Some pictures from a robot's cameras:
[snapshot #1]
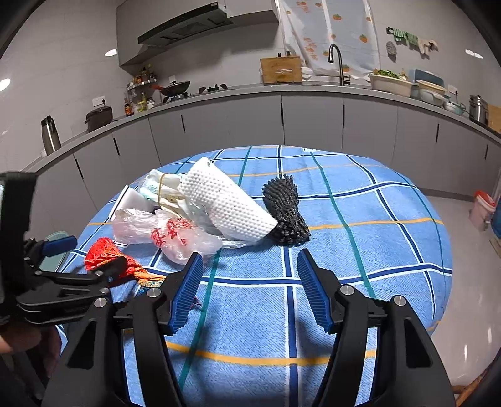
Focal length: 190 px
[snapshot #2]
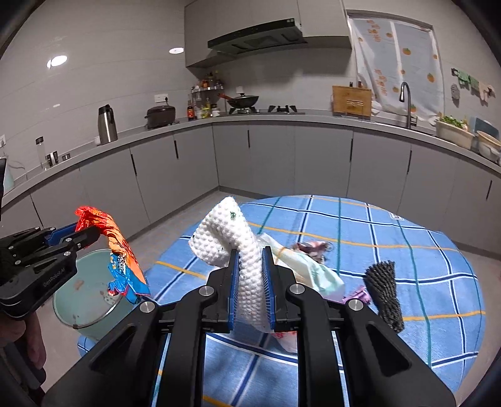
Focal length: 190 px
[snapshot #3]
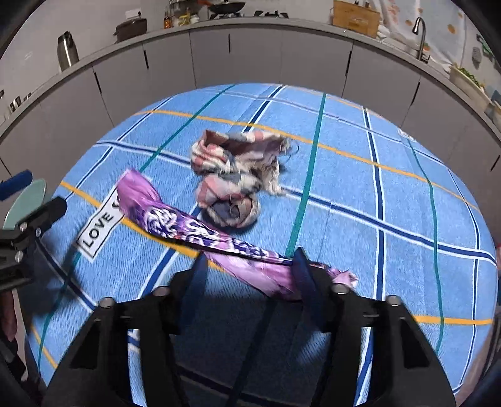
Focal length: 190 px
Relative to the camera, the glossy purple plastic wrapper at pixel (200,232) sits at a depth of 12.6 cm.
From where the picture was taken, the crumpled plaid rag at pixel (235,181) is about 11.2 cm away.
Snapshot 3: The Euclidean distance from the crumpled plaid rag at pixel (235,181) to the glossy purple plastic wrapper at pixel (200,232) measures 4.2 cm.
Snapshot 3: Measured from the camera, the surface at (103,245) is 12.6 cm away.
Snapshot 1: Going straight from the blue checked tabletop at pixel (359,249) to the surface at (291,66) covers 174.2 cm.
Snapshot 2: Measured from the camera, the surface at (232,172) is 183.4 cm away.
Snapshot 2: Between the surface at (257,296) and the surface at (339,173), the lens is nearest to the surface at (257,296).
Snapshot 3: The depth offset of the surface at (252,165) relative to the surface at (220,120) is -7.6 cm.
